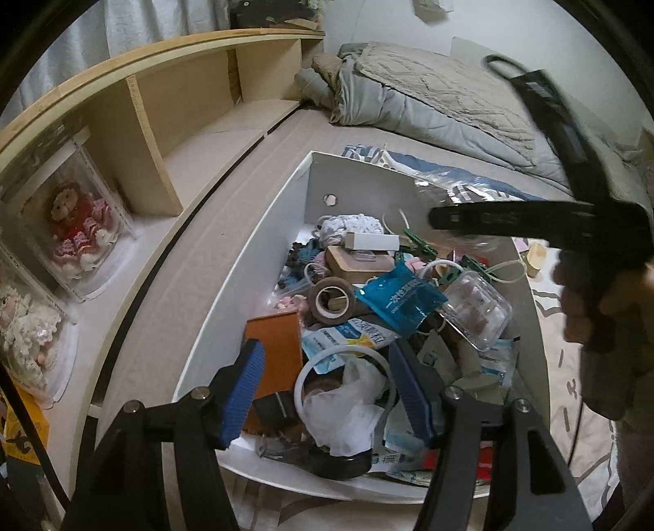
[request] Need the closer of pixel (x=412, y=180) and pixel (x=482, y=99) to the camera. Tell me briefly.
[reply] I'd say pixel (x=412, y=180).
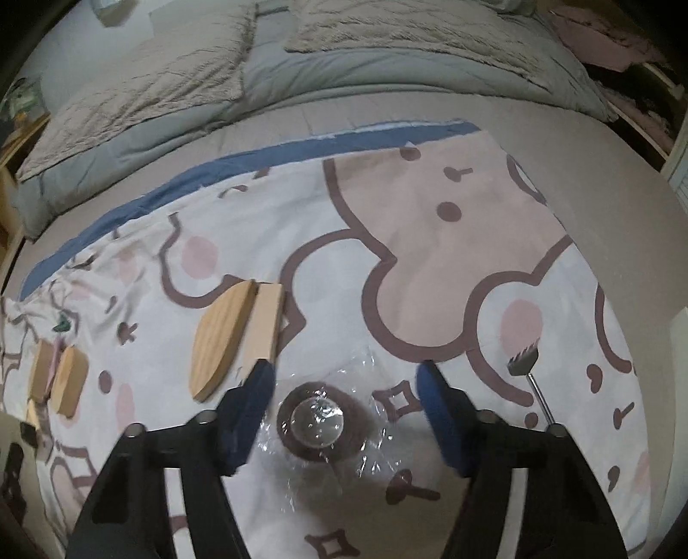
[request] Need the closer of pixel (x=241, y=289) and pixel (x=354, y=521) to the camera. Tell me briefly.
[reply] I'd say pixel (x=354, y=521).
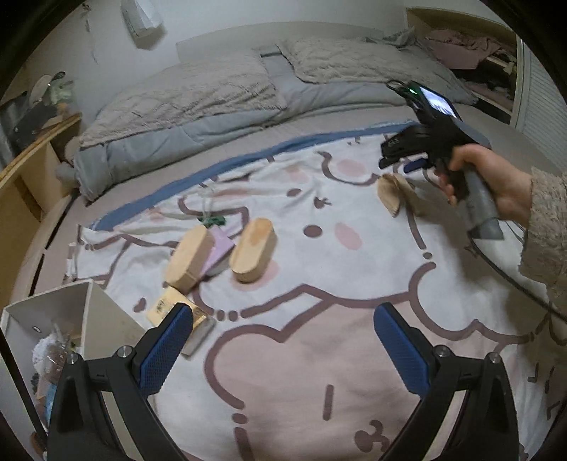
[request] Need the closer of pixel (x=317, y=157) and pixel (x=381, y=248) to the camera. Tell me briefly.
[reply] I'd say pixel (x=381, y=248).
